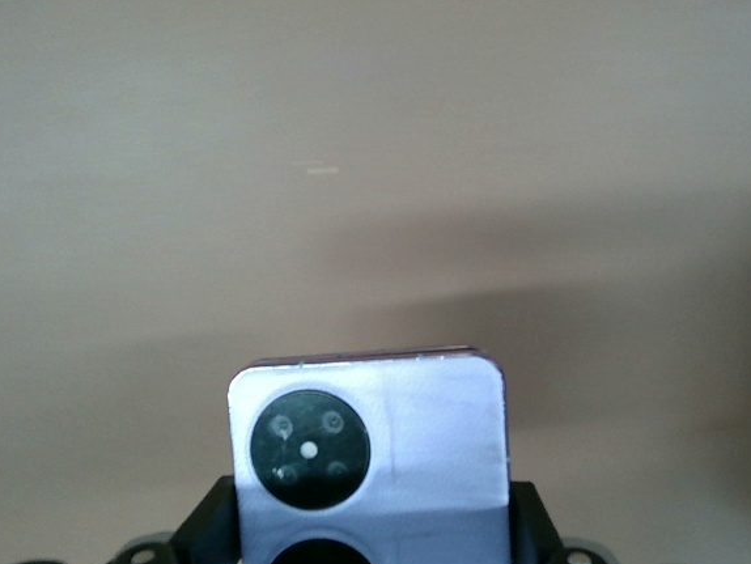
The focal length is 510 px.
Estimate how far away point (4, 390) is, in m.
0.292
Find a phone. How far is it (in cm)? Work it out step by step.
Pixel: (373, 454)
Endpoints: (238, 498), (507, 483)
Span in the image = sqrt((507 - 238)^2 + (498 - 483)^2) = 269 px
True span ≈ 7.2 cm
Distance from the camera = focal length * true span / span in the image = 510 * 7.2 / 269 = 13.7 cm
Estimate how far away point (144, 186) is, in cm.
27.1
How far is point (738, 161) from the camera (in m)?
0.300
